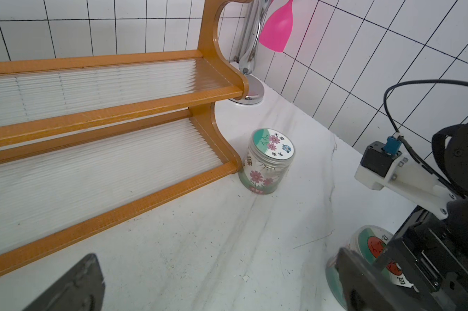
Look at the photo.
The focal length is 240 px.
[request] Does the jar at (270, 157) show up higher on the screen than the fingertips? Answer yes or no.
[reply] Yes
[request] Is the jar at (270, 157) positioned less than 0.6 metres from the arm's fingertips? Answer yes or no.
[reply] Yes
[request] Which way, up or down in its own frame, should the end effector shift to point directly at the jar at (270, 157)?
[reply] Down
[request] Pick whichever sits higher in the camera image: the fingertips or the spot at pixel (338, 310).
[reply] The fingertips
